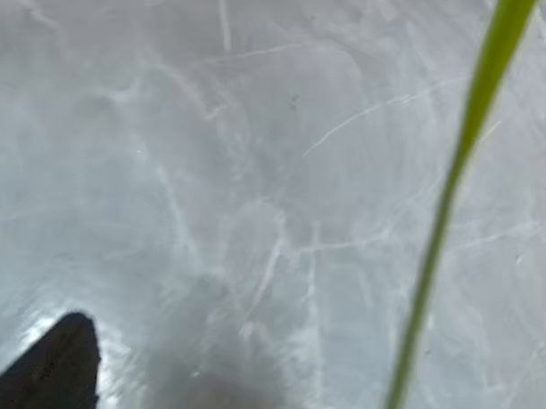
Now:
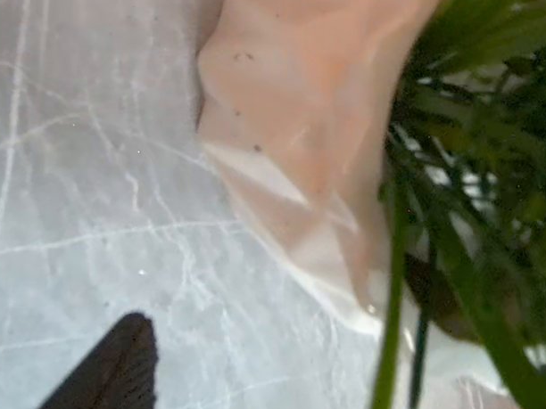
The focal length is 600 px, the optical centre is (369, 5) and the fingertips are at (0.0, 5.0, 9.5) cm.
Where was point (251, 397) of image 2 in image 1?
[445, 92]
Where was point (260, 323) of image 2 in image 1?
[439, 31]
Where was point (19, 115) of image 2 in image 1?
out of view
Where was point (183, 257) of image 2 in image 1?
out of view
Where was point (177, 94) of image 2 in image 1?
out of view
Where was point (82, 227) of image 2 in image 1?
out of view
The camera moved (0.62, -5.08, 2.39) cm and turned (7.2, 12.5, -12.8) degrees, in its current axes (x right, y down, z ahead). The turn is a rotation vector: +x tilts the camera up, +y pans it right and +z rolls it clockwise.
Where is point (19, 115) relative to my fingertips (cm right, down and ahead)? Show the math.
Same point in image 1: out of view, so can't triangulate
Estimated depth ~ 13.7 cm
Right of the camera = (x - centre x) * depth / focal length = (19 - 369) * 13.7 / 600 = -8.0 cm
Down from the camera = (y - centre y) * depth / focal length = (115 - 5) * 13.7 / 600 = 2.5 cm
From the fingertips = (right, down, depth) - fingertips = (-8.0, 2.5, 13.7) - (0.0, 5.0, 9.5) = (-8.0, -2.5, 4.2) cm
Would closing now pinch that exact spot? no
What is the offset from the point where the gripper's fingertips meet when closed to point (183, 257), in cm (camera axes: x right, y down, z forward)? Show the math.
Same point in image 1: out of view, so can't triangulate
Estimated depth ~ 15.6 cm
Right of the camera ~ -4.8 cm
Down from the camera ~ 6.2 cm
From the fingertips = (right, down, depth) - fingertips = (-4.8, 6.2, 15.6) - (0.0, 5.0, 9.5) = (-4.8, 1.2, 6.1) cm
Would closing now pinch that exact spot? no
